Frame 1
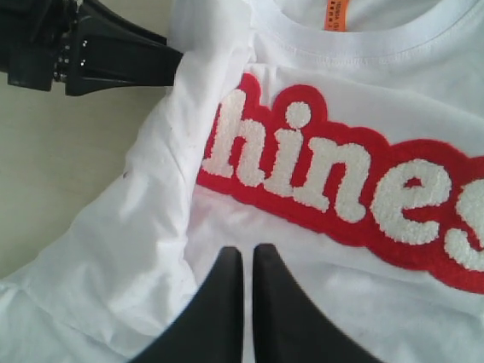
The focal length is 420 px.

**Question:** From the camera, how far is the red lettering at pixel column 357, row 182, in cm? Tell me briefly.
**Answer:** 24.4 cm or so.

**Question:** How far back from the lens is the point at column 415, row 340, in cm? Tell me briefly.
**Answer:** Roughly 23.0 cm from the viewpoint.

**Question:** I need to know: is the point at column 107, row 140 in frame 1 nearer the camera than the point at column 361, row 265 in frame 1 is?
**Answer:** nope

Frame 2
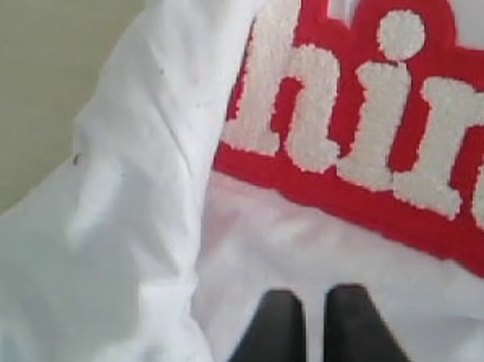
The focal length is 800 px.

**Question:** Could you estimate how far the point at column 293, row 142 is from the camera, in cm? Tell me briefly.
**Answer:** Looks like 28.3 cm.

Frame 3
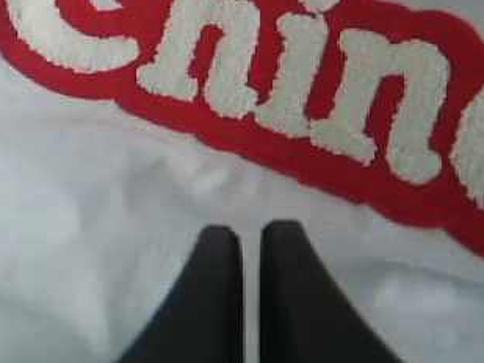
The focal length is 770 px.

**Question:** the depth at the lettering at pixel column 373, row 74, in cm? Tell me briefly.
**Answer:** It's 25.7 cm away.

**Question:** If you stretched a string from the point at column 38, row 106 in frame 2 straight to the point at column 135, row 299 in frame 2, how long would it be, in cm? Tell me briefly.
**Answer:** I'd say 10.4 cm.

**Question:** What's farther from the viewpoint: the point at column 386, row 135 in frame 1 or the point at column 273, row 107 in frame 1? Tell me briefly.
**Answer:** That's the point at column 273, row 107 in frame 1.

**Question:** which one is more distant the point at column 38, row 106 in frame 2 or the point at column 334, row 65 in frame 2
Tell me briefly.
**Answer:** The point at column 38, row 106 in frame 2.

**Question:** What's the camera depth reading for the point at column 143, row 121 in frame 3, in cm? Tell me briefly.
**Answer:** Around 29.7 cm.

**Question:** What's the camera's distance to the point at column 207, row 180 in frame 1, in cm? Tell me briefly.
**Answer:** Maybe 29.4 cm.

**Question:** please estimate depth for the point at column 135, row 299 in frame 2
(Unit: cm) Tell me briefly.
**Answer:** Close to 30.2 cm.

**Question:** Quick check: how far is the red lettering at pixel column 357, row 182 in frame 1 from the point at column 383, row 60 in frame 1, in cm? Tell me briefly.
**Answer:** It's about 8.8 cm.

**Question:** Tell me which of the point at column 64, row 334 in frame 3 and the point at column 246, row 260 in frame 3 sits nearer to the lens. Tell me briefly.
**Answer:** That would be the point at column 246, row 260 in frame 3.

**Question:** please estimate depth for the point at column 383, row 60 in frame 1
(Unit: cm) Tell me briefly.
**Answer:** The point at column 383, row 60 in frame 1 sits about 27.1 cm away.

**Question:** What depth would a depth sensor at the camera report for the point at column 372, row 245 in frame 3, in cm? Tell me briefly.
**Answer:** Close to 25.9 cm.

